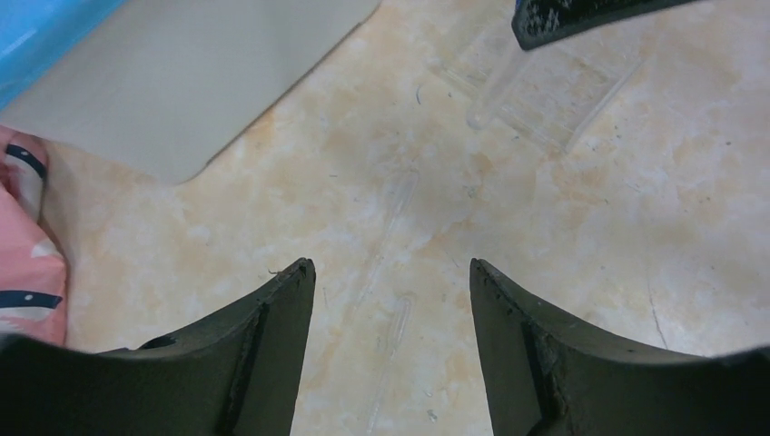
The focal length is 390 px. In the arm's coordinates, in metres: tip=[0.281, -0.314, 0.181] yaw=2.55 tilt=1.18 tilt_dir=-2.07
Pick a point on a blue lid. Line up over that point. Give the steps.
Blue lid: pixel (44, 24)
Going straight down, the gripper lands at: (436, 304)
Offset right in the image ≈ -0.168 m
Offset up in the image ≈ 0.121 m
Image right, in the arm's axes = (cos(yaw), sin(yaw)) = (cos(2.55), sin(2.55)) = (-0.830, 0.558)
Image up, in the arm's axes = (-sin(yaw), cos(yaw)) = (-0.558, -0.830)
Move = offset right × image right + offset up × image up = -0.168 × (-0.830, 0.558) + 0.121 × (-0.558, -0.830) = (0.072, -0.194) m
New position = tip + move = (0.281, -0.314) + (0.072, -0.194) = (0.353, -0.508) m
Distance to move = √(0.072² + (-0.194)²) = 0.207 m
Lined up to begin with (within 0.02 m)? 0.207 ≥ 0.02, so no
